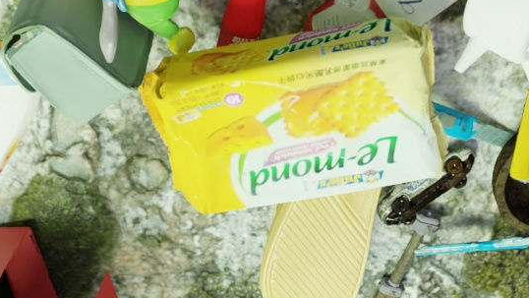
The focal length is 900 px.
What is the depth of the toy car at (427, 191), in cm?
88.8
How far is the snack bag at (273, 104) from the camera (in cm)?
75.0
